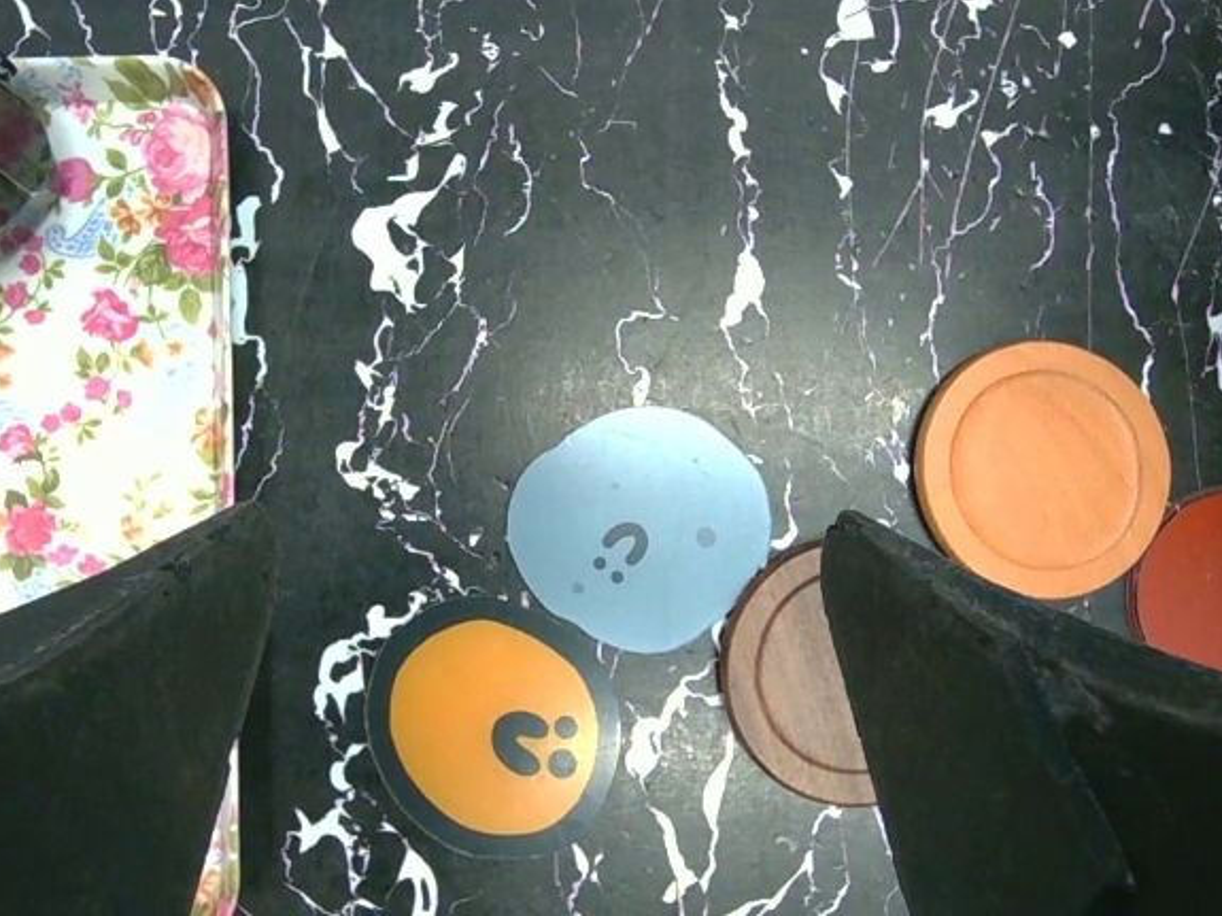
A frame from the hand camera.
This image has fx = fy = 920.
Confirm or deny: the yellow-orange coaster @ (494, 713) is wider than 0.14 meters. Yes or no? No.
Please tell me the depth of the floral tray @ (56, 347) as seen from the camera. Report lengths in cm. 31.2 centimeters.
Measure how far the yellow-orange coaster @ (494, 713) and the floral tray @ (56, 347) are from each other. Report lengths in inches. 7.7 inches.
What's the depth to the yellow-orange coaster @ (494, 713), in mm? 311 millimeters.
